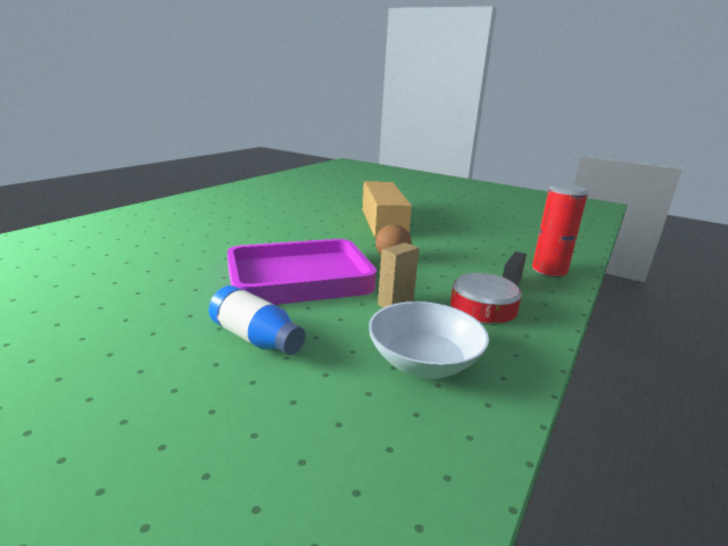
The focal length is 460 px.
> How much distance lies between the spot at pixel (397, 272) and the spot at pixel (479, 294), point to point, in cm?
10.2
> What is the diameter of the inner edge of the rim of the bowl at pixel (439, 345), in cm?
11.7
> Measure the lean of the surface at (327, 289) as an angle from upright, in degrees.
0
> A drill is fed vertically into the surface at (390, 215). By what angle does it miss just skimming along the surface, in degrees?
0
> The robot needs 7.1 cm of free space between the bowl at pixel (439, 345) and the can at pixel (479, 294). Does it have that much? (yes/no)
No
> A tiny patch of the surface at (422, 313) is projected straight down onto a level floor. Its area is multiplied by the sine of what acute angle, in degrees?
29
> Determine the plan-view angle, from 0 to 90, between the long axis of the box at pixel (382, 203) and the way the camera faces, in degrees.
9
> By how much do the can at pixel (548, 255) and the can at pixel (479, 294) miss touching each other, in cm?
12.5
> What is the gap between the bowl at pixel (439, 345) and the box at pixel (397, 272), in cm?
4.1
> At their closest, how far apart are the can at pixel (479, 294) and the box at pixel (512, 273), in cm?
2.7
